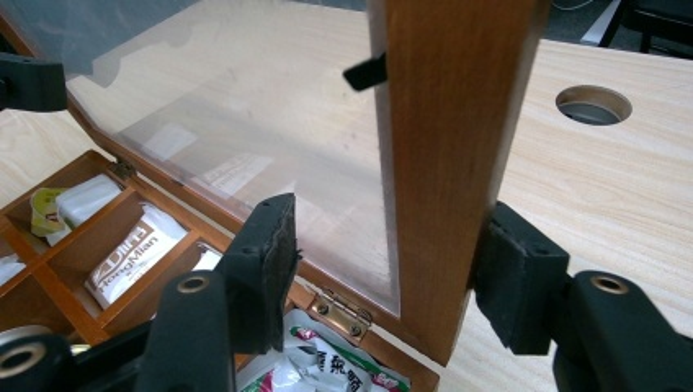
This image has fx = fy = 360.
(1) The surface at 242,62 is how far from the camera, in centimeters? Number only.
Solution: 7.5
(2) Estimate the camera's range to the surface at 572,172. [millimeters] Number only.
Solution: 231
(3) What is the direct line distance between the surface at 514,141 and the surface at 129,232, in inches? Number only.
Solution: 10.2
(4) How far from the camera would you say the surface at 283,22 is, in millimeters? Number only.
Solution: 59
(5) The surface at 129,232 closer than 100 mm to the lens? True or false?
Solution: False
